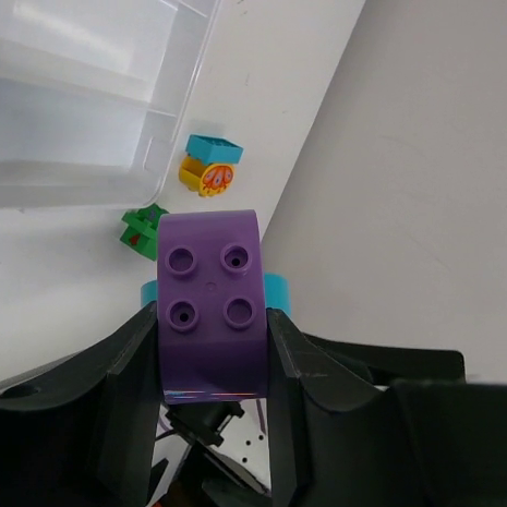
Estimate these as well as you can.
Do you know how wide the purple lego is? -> 1.3 in
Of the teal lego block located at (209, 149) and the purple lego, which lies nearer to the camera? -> The purple lego
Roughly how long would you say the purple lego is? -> 2.3 in
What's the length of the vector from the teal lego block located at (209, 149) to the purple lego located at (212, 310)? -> 13.6 in
